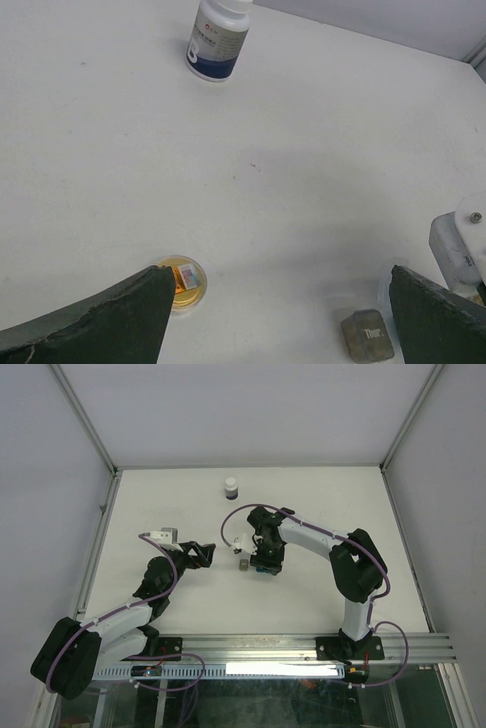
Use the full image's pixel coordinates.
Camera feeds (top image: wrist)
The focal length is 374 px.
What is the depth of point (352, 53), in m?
0.568
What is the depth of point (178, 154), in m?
0.322
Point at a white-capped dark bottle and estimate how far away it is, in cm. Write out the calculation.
Pixel: (217, 36)
Endpoints: (192, 29), (242, 43)
Apparent span = √((242 − 192)² + (43 − 29)²) = 52 px
Physical span ≈ 4.8 cm
Depth = focal length × physical span ÷ apparent span = 374 × 4.8 ÷ 52 = 34.5 cm
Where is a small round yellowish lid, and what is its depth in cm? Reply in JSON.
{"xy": [185, 281], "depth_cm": 25.1}
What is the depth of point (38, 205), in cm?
24.9
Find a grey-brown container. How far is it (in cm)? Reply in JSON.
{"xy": [367, 337], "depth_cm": 28.0}
